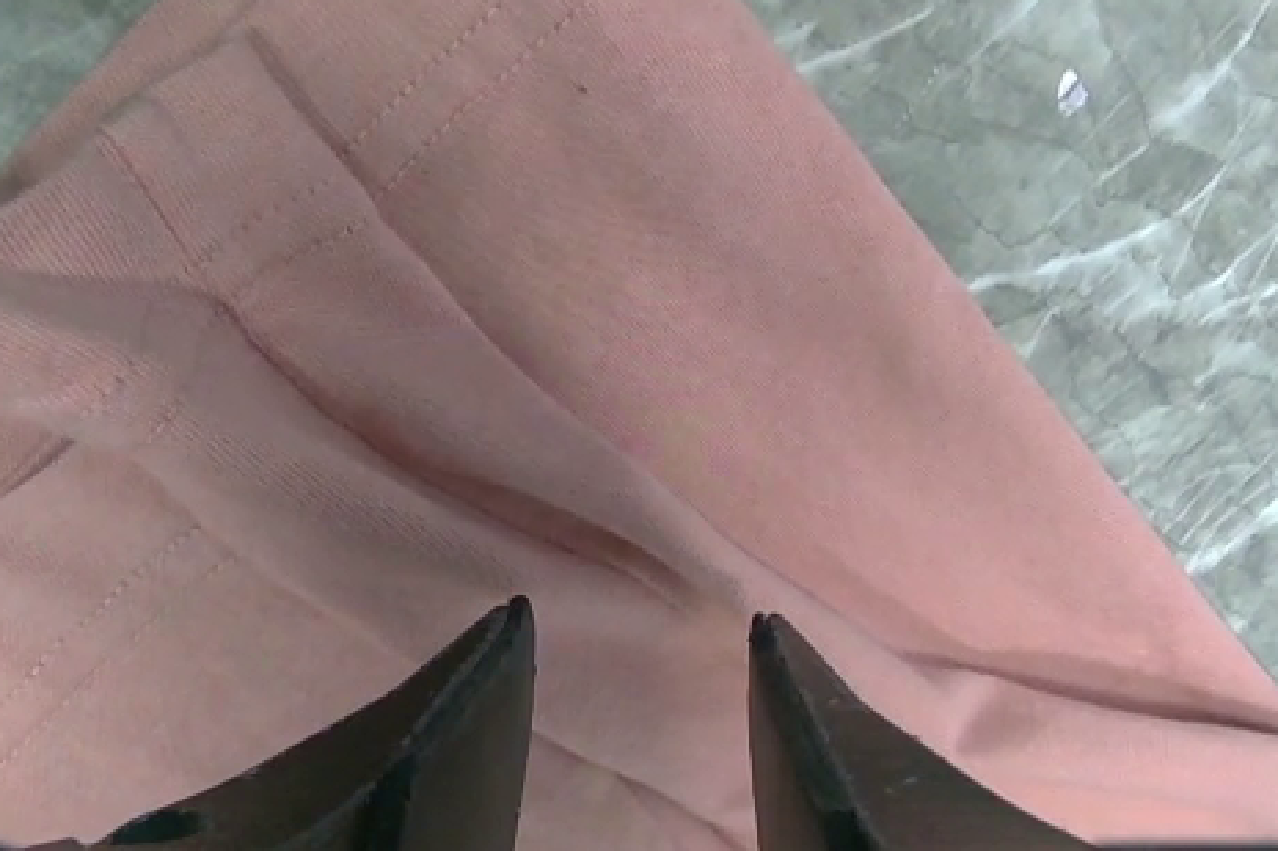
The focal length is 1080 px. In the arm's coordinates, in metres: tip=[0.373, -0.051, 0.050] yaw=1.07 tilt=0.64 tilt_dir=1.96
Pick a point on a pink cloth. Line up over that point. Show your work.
Pink cloth: pixel (632, 251)
Going straight down, the gripper lands at: (563, 543)
Offset right in the picture ~ 0.015 m
Offset up in the picture ~ 0.046 m
Picture right, in the arm's axes = (cos(yaw), sin(yaw)) = (cos(1.07), sin(1.07)) = (0.480, 0.877)
Picture up, in the arm's axes = (-sin(yaw), cos(yaw)) = (-0.877, 0.480)
Move = offset right * picture right + offset up * picture up = 0.015 * (0.480, 0.877) + 0.046 * (-0.877, 0.480) = (-0.033, 0.035) m
New position = tip + move = (0.373, -0.051) + (-0.033, 0.035) = (0.340, -0.016) m
Distance to move = sqrt((-0.033)**2 + 0.035**2) = 0.048 m
Lined up already (within 0.02 m)? 0.048 >= 0.02, so no
